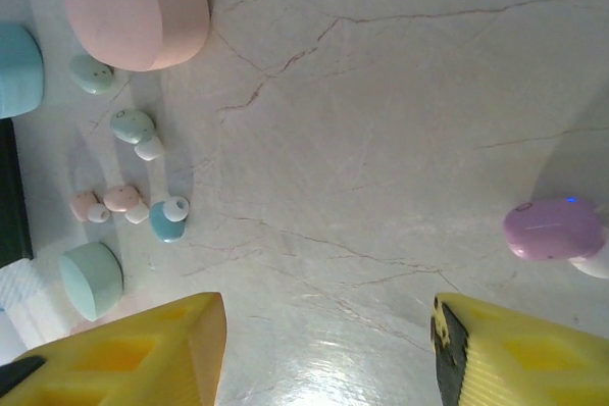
Where along the depth axis is the blue earbud seen at <167, 220>, counting from the camera? 19.8 cm
After going 7 cm forward, am I still short of the light blue case seen at <15, 69>? (Y/N) Y
Find the gripper displacement, left-right and up-down in the camera view, that aligns it with the light blue case seen at <15, 69>. 17.0 cm left / 2.2 cm up
Left/right offset of the blue earbud seen at <167, 220> with respect to the end effector? 7.8 cm left
